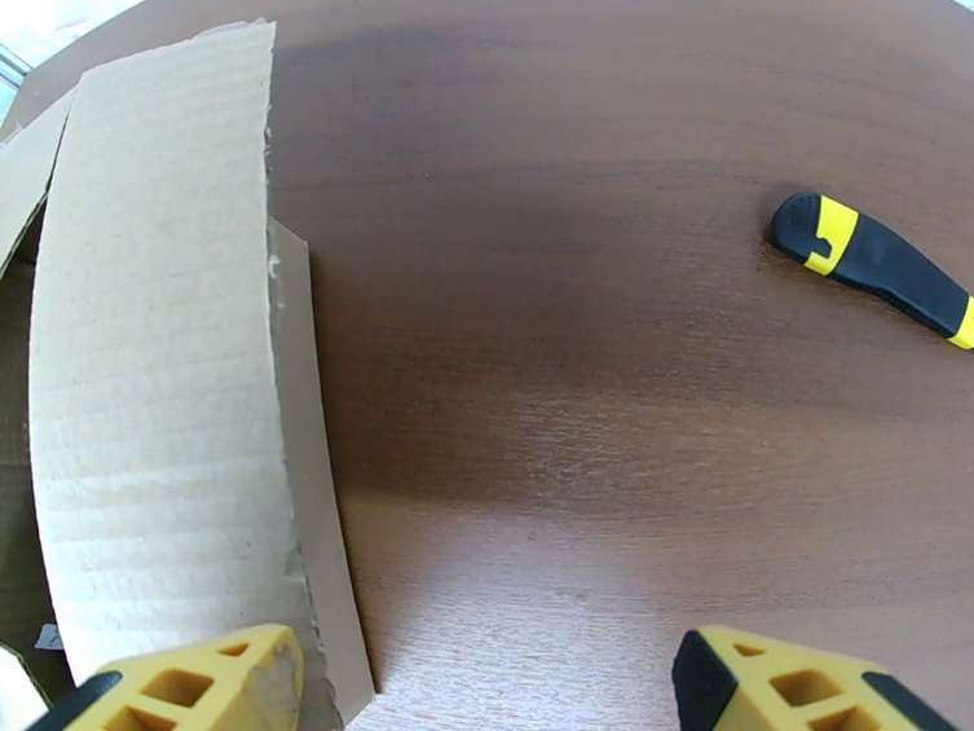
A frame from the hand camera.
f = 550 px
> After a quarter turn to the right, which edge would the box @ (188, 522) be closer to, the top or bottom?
Top.
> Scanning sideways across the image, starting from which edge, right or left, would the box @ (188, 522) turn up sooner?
Left.
